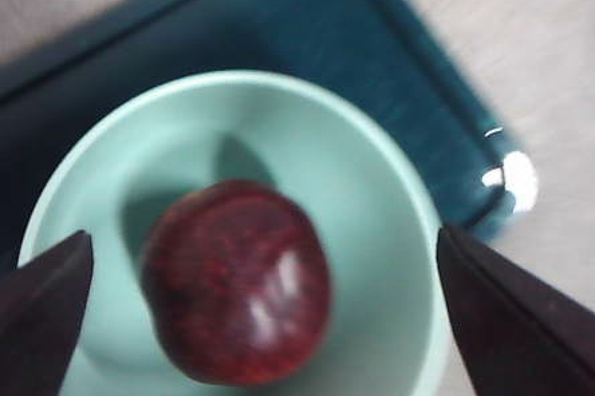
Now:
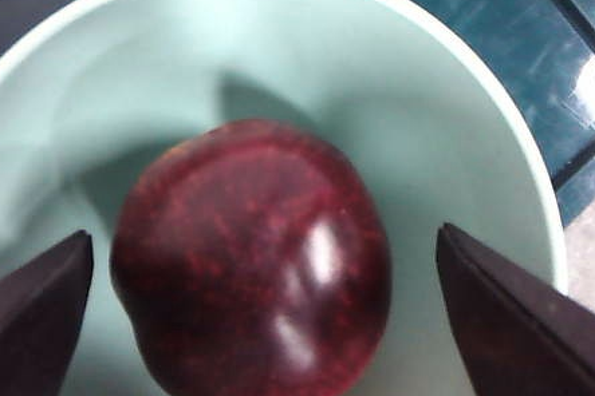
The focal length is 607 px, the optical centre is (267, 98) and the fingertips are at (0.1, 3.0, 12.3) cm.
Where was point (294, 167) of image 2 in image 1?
[275, 211]
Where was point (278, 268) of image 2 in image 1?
[262, 275]
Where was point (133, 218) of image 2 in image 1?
[164, 240]
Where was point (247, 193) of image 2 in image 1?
[244, 225]
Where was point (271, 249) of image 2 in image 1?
[257, 263]
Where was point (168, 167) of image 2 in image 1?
[191, 206]
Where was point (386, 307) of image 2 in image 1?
[329, 308]
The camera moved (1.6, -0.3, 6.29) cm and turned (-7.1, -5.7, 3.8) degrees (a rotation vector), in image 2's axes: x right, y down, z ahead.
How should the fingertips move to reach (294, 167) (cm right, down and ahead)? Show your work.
Same point in image 1: (275, 211)
Lens distortion: small
Corrected for the turn = (275, 211) rotated by (7.1, 5.7, -3.8) degrees = (340, 132)
Parallax in x = 340 - 294 = 46 px
Pixels from centre = 340 - 267 = 73 px
Depth = (focal length * move right - pixels from centre * move ahead) / parallax = (607 * 1.6 - 73 * 6.29) / 46 = (971.2 - 459.17) / 46 = 512.03 / 46 = 11.1 cm
Right of the camera = (x - centre x) * depth / focal length = (294 - 267) * 11.1 / 607 = 0.5 cm
Down from the camera = (y - centre y) * depth / focal length = (167 - 98) * 11.1 / 607 = 1.3 cm
Offset = (right, down, depth) - fingertips = (0.5, 1.3, 11.1) - (0.1, 3.0, 12.3) = (0.4, -1.7, -1.2) cm
Would the fingertips close on that exact spot? no
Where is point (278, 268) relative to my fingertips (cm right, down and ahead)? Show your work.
Same point in image 1: (262, 275)
Lens distortion: small
Corrected for the turn = (262, 275) rotated by (7.1, 5.7, -3.8) degrees = (331, 194)
Parallax in y = 194 - 268 = -74 px
Pixels from centre = 194 - 98 = 96 px
Depth = (focal length * move down - pixels from centre * move ahead) / parallax = (607 * (-0.3) - 96 * 6.29) / (-74) = (-182.1 - 603.84) / (-74) = -785.94 / (-74) = 10.6 cm
Right of the camera = (x - centre x) * depth / focal length = (278 - 267) * 10.6 / 607 = 0.2 cm
Down from the camera = (y - centre y) * depth / focal length = (268 - 98) * 10.6 / 607 = 3.0 cm
Offset = (right, down, depth) - fingertips = (0.2, 3.0, 10.6) - (0.1, 3.0, 12.3) = (0.1, 0.0, -1.7) cm
Would the fingertips close on that exact spot? yes
